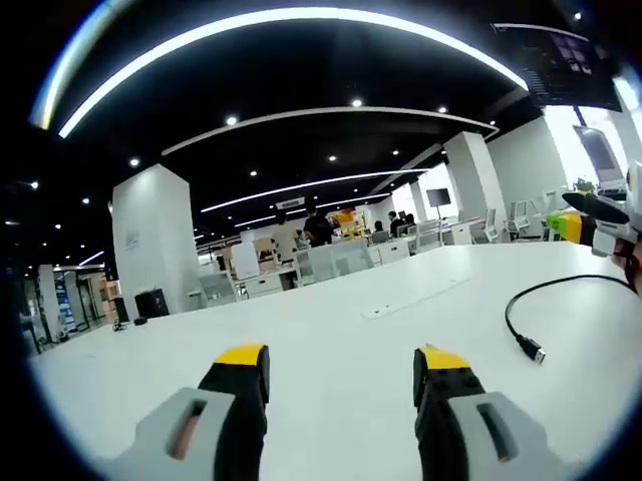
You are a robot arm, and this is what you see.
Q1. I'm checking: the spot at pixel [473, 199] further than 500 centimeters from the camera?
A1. no

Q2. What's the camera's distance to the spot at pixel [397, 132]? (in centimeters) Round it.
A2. 370 centimeters

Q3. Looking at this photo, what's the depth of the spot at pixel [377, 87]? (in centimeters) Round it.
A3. 233 centimeters

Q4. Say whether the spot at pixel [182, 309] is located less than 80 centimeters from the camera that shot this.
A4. no

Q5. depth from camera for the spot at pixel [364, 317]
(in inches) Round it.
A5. 17 inches

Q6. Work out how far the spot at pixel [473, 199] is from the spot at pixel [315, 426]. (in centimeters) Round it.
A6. 453 centimeters

